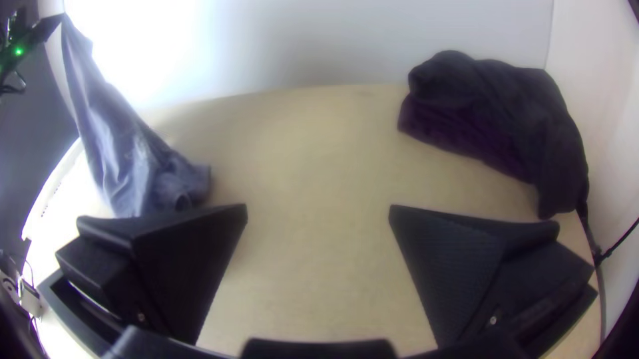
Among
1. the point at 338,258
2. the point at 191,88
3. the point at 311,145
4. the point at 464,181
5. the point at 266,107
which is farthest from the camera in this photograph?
the point at 191,88

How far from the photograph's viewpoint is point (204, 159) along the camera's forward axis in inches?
13.18

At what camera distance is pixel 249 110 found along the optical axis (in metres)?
0.429

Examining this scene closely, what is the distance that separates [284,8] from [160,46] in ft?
1.389

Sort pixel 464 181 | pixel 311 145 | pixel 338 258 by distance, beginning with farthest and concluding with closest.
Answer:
1. pixel 311 145
2. pixel 464 181
3. pixel 338 258

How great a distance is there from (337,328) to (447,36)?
602 millimetres

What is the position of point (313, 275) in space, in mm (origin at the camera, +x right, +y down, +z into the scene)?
(-6, 113, 188)

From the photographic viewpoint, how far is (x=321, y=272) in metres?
0.190

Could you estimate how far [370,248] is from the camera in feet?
0.659

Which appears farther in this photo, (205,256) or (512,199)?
(512,199)

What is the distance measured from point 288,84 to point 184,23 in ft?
1.195

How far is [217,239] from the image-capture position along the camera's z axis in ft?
0.259

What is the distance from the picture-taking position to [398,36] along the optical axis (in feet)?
1.543

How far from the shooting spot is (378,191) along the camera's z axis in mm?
251

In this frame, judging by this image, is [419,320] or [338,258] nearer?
[419,320]

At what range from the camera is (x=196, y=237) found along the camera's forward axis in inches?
2.57

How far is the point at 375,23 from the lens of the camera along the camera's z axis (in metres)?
0.458

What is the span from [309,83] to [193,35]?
366mm

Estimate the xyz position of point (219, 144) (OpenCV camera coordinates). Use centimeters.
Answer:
(-16.9, -1.3, 35.8)

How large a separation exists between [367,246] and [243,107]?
0.363 metres

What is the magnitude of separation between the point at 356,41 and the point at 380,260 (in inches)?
18.70

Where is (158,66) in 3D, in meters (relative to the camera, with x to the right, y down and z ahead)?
(-0.535, -0.284, 0.576)

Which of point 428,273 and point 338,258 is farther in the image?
point 338,258
